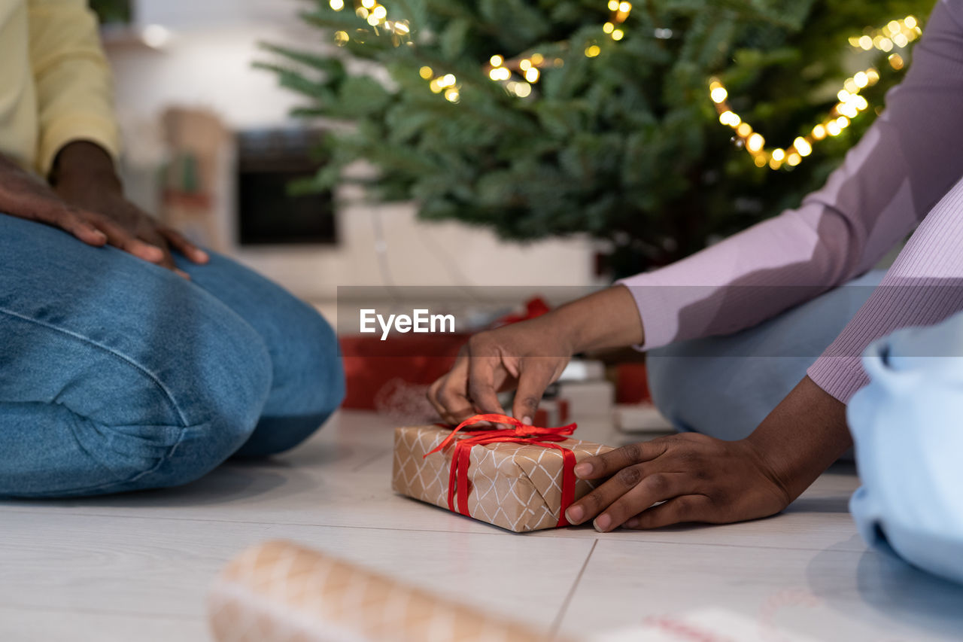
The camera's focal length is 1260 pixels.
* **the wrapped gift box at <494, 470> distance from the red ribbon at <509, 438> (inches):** 2
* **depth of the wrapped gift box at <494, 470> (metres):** 0.95
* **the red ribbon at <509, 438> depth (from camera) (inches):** 39
